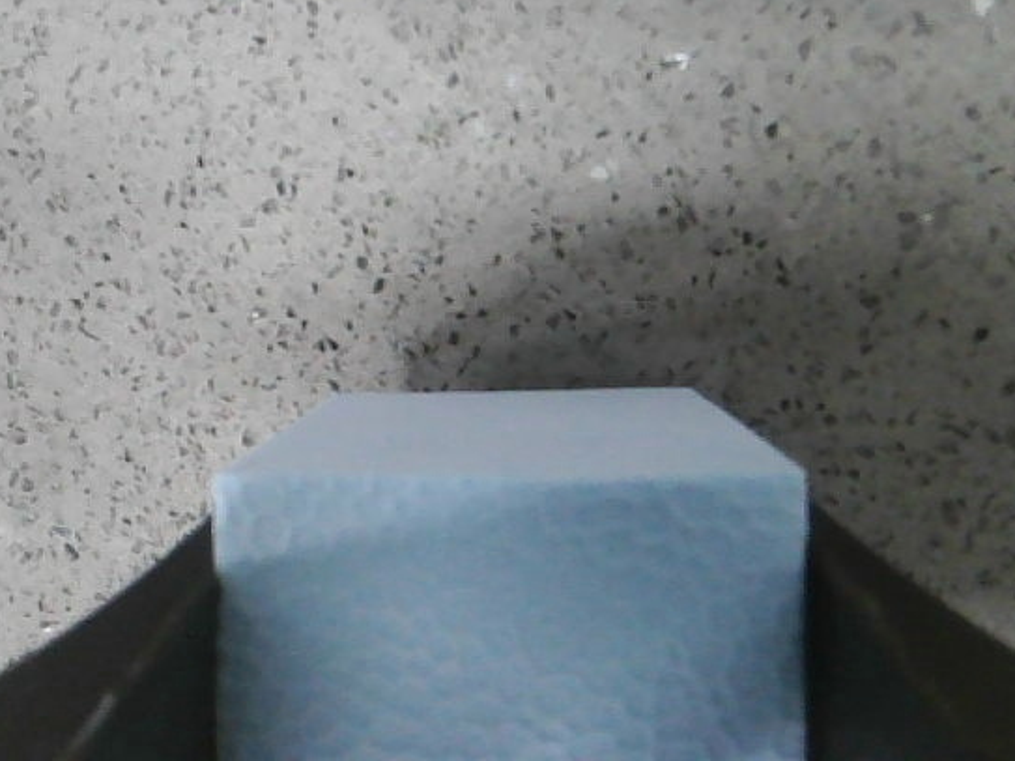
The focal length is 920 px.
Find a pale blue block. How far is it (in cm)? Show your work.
Pixel: (556, 574)
Edges: (219, 574), (802, 574)
Span in the image = 802 - 219 = 583 px
Actual span ≈ 5.7 cm
Distance from the camera = focal length * actual span / span in the image = 920 * 5.7 / 583 = 9.0 cm
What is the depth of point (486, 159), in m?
0.162
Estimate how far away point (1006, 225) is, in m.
0.145
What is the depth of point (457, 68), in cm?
16.2
